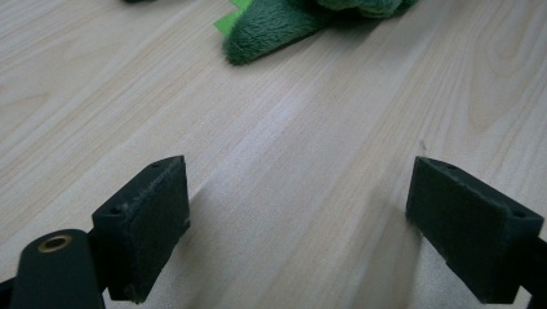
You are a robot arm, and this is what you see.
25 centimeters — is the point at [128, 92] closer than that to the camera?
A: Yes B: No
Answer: A
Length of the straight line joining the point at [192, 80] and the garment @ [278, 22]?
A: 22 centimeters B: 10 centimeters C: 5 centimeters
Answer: C
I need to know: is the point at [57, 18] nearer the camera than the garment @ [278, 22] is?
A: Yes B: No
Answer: B
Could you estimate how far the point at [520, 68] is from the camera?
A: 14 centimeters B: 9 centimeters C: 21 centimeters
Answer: A
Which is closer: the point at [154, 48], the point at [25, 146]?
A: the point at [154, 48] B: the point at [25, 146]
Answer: B
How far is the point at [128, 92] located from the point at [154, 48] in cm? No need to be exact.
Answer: 3 centimeters
